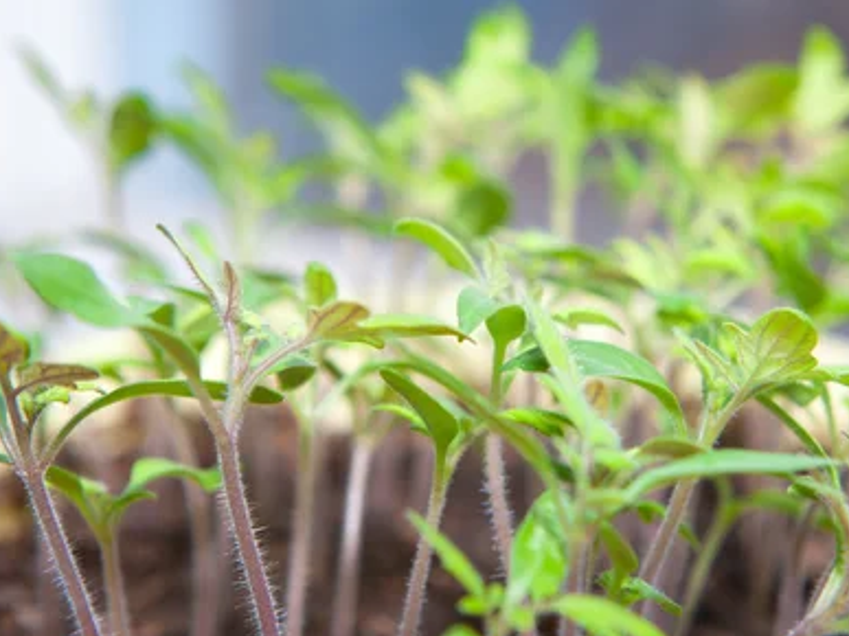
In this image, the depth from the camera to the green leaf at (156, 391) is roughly 17.0 cm.
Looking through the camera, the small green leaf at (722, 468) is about 15.1 cm away.
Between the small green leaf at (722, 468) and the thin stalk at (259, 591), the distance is 5.3 cm.
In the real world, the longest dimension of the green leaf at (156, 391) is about 2.2 cm.
